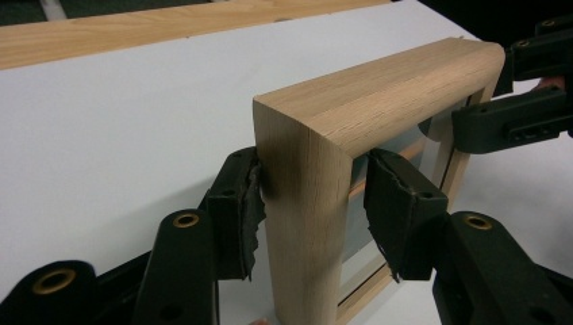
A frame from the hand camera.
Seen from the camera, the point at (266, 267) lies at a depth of one hundred seventy millimetres.
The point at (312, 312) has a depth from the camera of one hundred two millimetres.
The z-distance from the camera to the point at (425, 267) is seventy millimetres.
